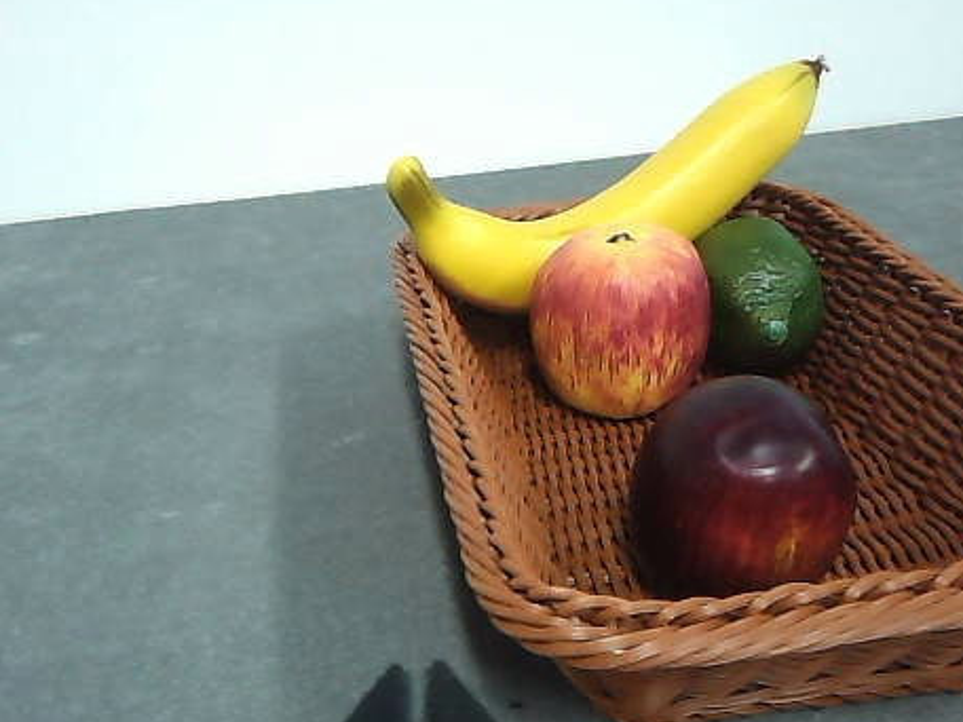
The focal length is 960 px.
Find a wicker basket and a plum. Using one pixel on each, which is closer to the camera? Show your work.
Wicker basket: pixel (784, 630), depth ≈ 20.8 cm
Plum: pixel (746, 484), depth ≈ 25.8 cm
Comparison: 20.8 < 25.8
Closer to the camera: wicker basket
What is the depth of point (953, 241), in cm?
53.5
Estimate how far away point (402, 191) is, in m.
0.371
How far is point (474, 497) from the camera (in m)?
0.258
